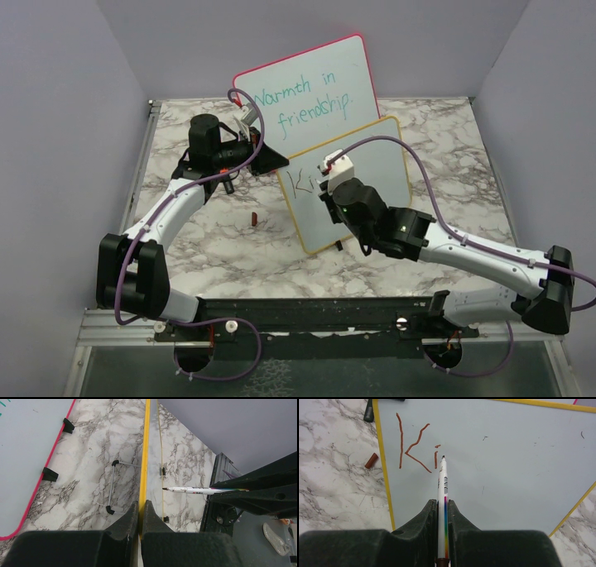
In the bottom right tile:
Distance from camera: which is greater, point (529, 502) or the white marker at pixel (442, 483)?
=> point (529, 502)
For point (504, 410) and point (573, 519), which is farther from the camera?
=> point (573, 519)
distance camera point (452, 460)
=> 22 cm
Point (529, 502) is how far from the white marker at pixel (442, 483)?
=> 19 cm
How far does point (459, 424) lie from the point of view of this shot?
=> 19 cm
point (317, 418) vs point (453, 519), which is further away
=> point (317, 418)
How far is it from point (573, 519) over to point (452, 460)?
=> 41 cm
